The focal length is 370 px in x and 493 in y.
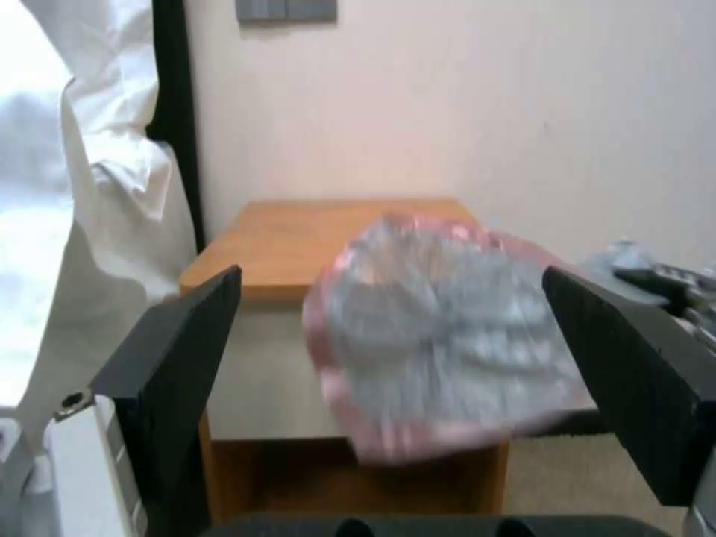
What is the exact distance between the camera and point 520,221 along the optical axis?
29.01 inches

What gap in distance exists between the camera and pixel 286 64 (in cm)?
65.3

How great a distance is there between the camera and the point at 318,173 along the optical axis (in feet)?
2.308

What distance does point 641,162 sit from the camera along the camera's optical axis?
710 millimetres

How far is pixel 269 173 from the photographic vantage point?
0.701 m

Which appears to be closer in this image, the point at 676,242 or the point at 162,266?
the point at 162,266

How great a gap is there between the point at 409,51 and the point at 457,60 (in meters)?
0.088

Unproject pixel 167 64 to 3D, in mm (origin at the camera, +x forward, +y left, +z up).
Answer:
(605, 317, 252)

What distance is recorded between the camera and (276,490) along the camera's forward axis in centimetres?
66.8

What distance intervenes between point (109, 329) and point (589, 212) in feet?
2.655

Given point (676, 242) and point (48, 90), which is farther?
point (676, 242)

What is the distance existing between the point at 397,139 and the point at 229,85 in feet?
1.033

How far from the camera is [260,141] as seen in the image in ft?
2.248

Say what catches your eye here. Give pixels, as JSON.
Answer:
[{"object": "bag", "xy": [447, 336]}]

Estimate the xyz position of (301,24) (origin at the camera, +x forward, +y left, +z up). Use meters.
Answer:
(0.638, 0.099, 0.316)

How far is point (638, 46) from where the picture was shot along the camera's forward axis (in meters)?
0.658
